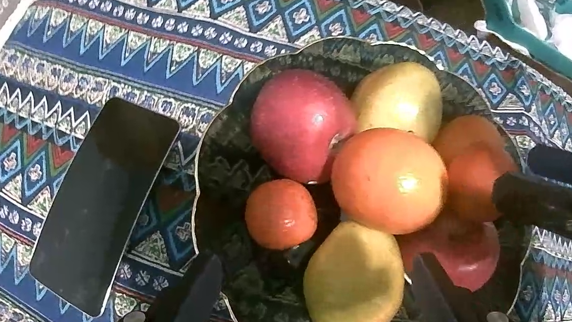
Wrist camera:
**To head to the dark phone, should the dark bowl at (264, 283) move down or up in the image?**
up

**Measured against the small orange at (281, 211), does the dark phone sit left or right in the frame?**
left

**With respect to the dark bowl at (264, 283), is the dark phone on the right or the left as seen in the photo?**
left

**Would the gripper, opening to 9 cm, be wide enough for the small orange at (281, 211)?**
yes

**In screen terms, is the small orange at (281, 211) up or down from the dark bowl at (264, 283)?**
up

